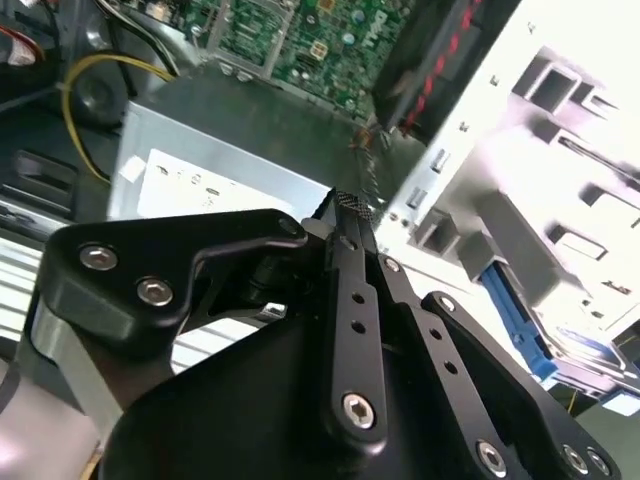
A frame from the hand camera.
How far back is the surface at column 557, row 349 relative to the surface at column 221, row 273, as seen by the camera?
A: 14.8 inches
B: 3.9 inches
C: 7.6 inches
C
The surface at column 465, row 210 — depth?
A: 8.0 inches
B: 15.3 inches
B
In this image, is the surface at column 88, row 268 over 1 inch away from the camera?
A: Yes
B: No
A
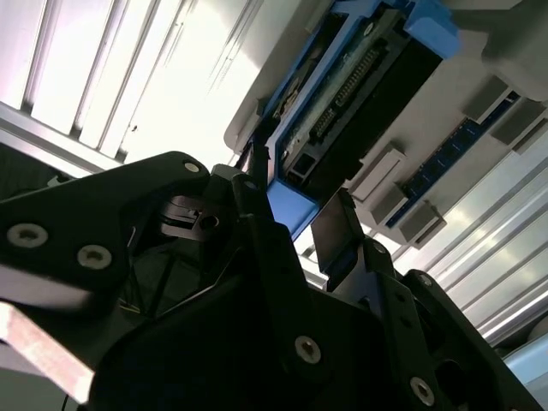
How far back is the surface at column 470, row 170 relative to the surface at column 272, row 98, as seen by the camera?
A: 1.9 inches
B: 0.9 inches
A
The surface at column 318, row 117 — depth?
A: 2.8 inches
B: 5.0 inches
B
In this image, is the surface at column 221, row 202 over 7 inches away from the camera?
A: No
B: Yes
A
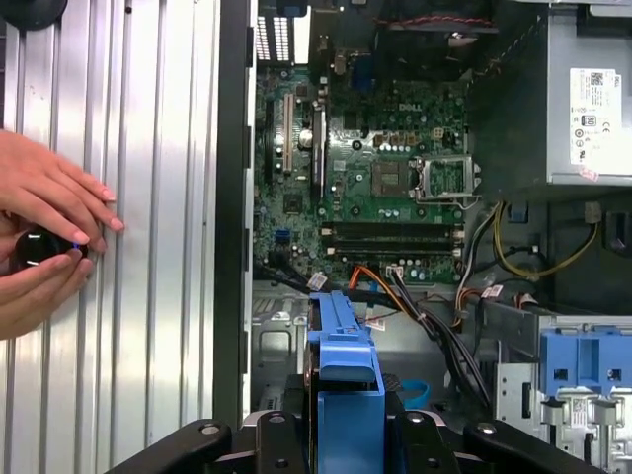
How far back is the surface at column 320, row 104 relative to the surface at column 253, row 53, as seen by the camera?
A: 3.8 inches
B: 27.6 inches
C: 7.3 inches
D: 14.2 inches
A
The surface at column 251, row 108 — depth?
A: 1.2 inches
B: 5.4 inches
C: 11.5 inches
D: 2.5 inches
C
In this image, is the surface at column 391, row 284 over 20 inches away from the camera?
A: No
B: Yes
A
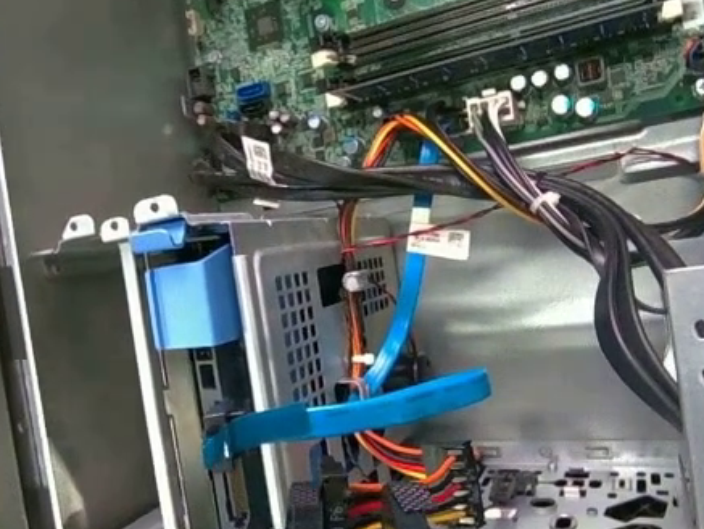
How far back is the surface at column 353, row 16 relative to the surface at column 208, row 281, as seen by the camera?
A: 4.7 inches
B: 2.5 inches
A
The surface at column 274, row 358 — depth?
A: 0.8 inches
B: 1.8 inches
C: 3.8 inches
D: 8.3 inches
D
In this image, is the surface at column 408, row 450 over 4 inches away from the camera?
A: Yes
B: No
A
